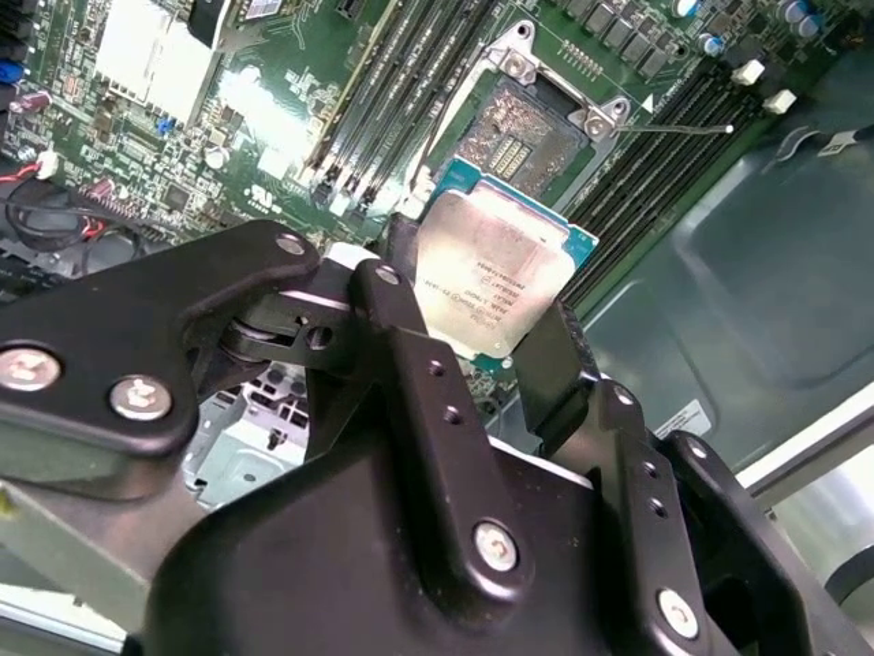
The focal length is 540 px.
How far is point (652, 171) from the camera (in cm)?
26.1
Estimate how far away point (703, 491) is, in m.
0.107
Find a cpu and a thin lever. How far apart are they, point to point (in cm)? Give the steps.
Cpu: at (505, 261), depth ≈ 14.8 cm
Thin lever: at (683, 130), depth ≈ 24.7 cm
Offset across the image ≈ 11.9 cm
Depth offset = 24.7 - 14.8 = 9.9 cm
Total distance = √(offset across the image² + depth offset²) = √(11.9² + 9.9²) = 15.5 cm
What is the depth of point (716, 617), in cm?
9.5
